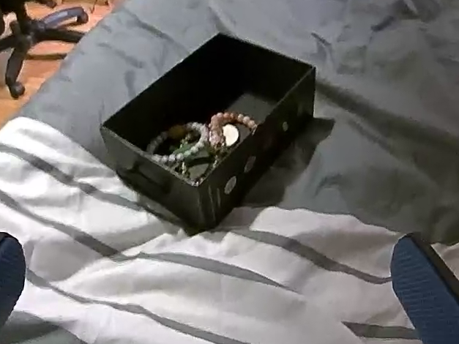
From where this photo was taken, how far away is the jewelry at pixel (192, 138)?
About 45.5 cm

Judging by the image, how wide do you think the black box at pixel (228, 72) is?
About 13.5 cm

Checking: how far is the black box at pixel (228, 72) from my camera right now?
About 50.0 cm

